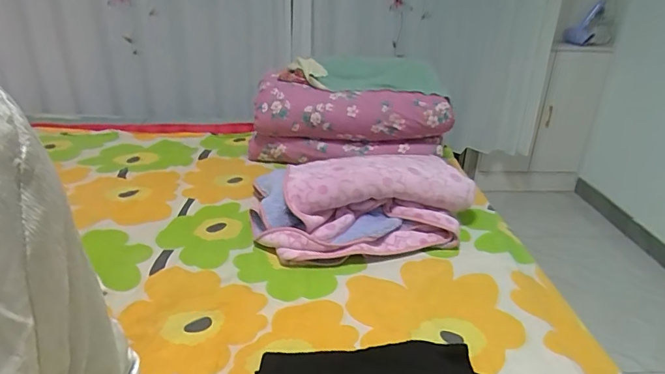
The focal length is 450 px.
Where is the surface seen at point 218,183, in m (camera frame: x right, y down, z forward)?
(-0.361, -0.011, 1.418)

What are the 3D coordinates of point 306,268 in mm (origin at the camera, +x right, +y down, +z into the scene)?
(-59, 182, 1000)

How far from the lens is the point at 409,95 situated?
134.7 centimetres

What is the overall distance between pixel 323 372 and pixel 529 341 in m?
0.387

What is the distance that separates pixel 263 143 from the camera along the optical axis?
151.7cm

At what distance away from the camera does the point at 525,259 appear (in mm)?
1054

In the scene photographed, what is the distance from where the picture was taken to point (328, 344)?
80.1 centimetres

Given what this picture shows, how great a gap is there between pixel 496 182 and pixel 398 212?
61.06 inches

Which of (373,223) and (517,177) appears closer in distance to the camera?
(373,223)

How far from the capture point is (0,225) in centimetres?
18.5

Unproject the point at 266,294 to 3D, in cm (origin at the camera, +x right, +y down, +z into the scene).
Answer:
(-13.7, 22.2, 93.0)

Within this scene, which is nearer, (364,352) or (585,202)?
(364,352)

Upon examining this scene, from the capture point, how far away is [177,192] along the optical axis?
1.322 meters

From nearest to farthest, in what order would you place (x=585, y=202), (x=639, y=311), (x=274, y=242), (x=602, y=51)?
(x=274, y=242) < (x=639, y=311) < (x=602, y=51) < (x=585, y=202)

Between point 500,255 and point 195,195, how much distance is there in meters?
0.850

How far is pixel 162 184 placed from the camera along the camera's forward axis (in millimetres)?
1377

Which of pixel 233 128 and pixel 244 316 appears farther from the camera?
pixel 233 128

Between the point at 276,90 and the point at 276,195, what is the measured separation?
17.52 inches

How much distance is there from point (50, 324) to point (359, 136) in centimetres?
125.1

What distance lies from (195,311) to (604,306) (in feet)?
5.258

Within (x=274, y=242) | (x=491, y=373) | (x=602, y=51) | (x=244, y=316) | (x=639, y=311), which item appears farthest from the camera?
(x=602, y=51)

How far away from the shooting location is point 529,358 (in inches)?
30.91

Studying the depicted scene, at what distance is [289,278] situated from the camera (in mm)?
965
